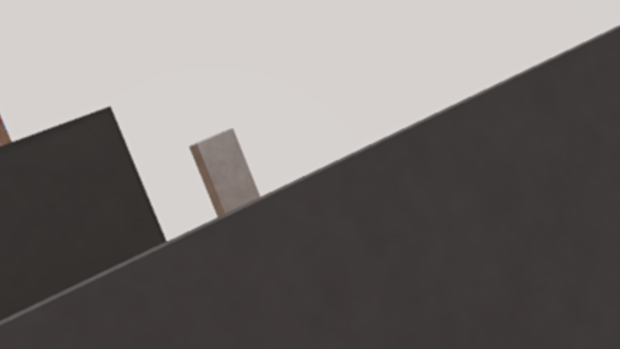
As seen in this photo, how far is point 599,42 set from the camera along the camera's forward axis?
105.2cm

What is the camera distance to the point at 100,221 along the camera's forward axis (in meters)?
1.213

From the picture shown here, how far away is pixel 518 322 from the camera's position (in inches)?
37.23

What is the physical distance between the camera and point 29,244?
1113mm
